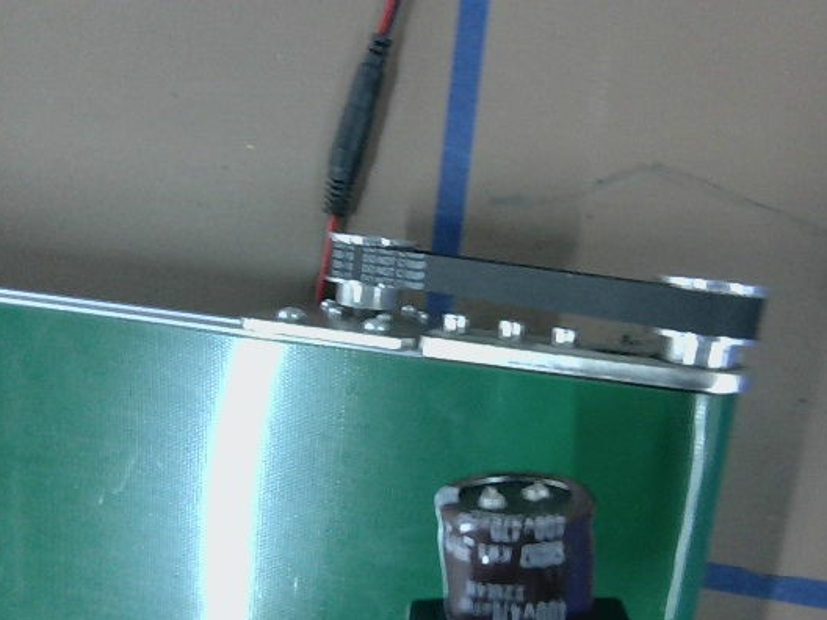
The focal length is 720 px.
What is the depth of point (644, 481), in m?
0.183
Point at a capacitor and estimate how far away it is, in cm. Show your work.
Location: (514, 531)
Edge pixels: (445, 612), (586, 612)
Apparent size = 586 - 445 = 141 px
True size ≈ 2.7 cm
Distance = focal length · true size / apparent size = 720 · 2.7 / 141 = 13.8 cm
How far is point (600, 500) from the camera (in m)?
0.186
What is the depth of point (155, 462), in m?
0.208
